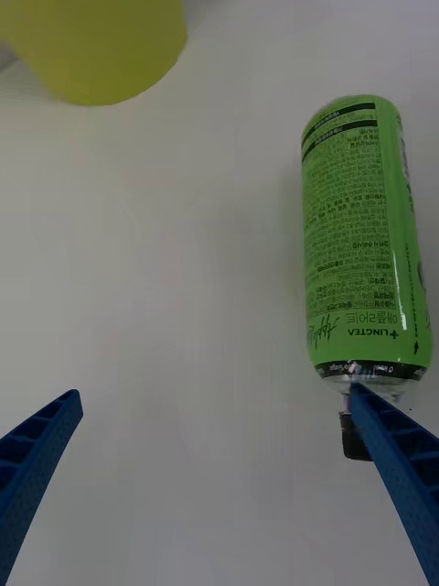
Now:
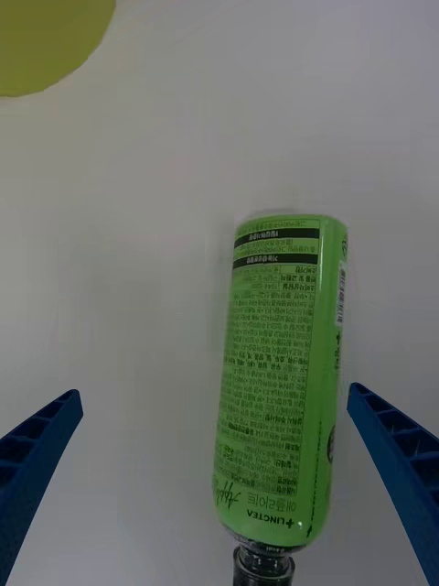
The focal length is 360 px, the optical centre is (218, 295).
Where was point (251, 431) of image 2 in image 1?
[340, 262]
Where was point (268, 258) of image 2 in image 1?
[334, 131]
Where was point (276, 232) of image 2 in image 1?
[337, 112]
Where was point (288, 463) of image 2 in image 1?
[382, 280]
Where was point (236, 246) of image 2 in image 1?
[303, 143]
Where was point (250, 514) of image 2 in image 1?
[351, 332]
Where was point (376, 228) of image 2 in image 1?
[426, 136]
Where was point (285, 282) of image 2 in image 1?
[352, 142]
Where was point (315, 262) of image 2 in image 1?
[375, 125]
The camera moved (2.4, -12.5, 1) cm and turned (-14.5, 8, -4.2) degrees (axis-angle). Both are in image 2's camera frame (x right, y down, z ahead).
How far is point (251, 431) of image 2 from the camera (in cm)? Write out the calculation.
In image 1: (340, 262)
Lens distortion: small
Without the rotation = (340, 262) rotated by (14.5, -8, 4.2) degrees = (296, 177)
Disparity in y = 177 - 431 = -254 px
Pixels from centre = 177 - 295 = -118 px
Depth = (focal length * move down - pixels from centre * move ahead) / disparity = (360 * (-12.5) - (-118) * 1) / (-254) = (-4500 - (-118)) / (-254) = -4382 / (-254) = 17.3 cm
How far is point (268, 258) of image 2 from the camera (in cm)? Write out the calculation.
In image 1: (334, 131)
Lens distortion: small
Without the rotation = (334, 131) rotated by (14.5, -8, 4.2) degrees = (311, 23)
Disparity in y = 23 - 258 = -235 px
Pixels from centre = 23 - 295 = -272 px
Depth = (focal length * move down - pixels from centre * move ahead) / disparity = (360 * (-12.5) - (-272) * 1) / (-235) = (-4500 - (-272)) / (-235) = -4228 / (-235) = 18.0 cm
